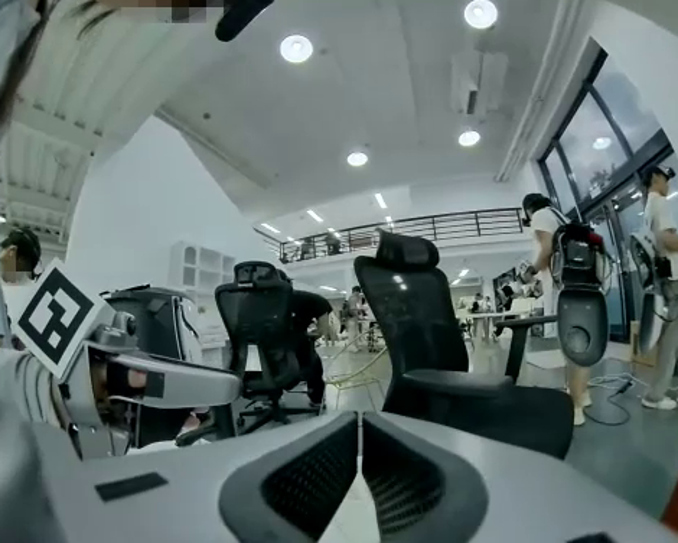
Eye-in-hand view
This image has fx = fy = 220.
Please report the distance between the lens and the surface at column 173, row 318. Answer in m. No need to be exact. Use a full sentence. Relative to the camera, the surface at column 173, row 318 sits at a depth of 1.37 m.
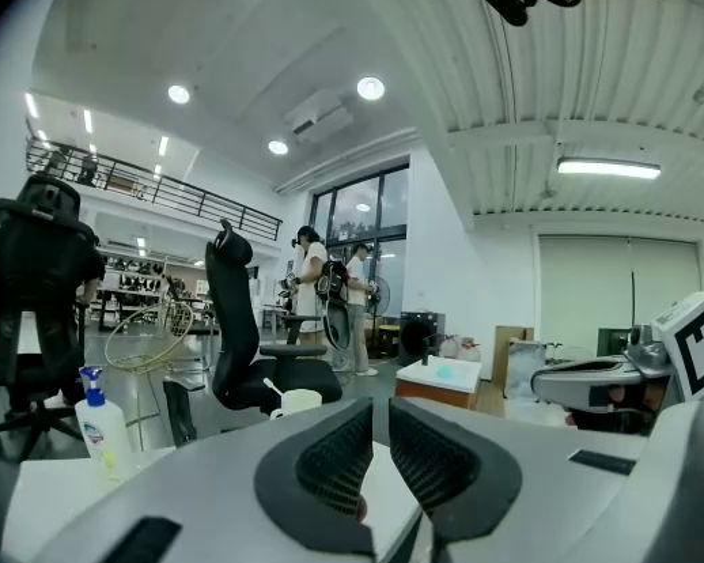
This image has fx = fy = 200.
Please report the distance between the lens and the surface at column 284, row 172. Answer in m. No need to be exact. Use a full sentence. Relative to the camera, the surface at column 284, row 172 sits at a depth of 6.06 m.
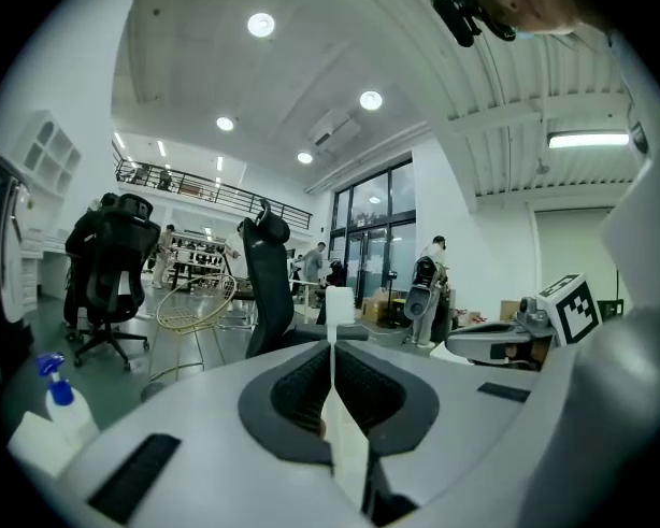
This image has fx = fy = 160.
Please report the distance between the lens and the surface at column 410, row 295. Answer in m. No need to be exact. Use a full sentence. Relative to the camera, the surface at column 410, row 295 sits at a depth of 2.04 m.
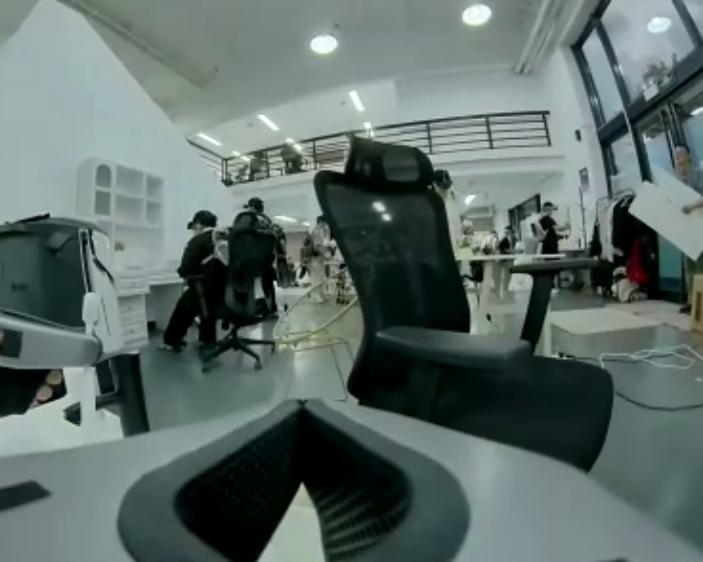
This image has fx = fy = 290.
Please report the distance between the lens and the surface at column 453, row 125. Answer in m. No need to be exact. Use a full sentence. Relative to the camera, the surface at column 453, row 125 sits at a depth of 5.06 m.
